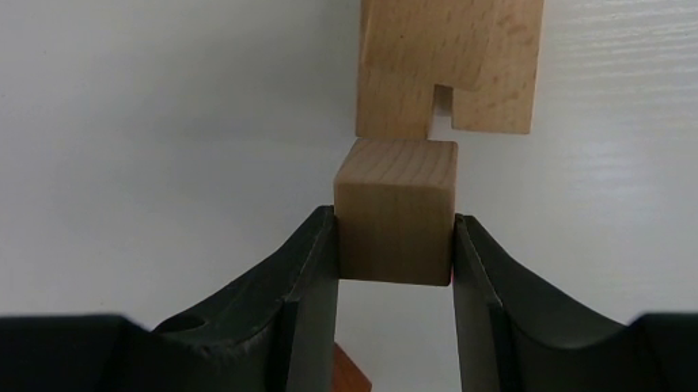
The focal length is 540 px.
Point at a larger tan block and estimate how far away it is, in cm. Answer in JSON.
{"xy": [391, 185], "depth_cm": 12.8}
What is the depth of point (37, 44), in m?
0.20
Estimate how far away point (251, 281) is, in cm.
9.2
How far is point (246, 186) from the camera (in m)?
0.21
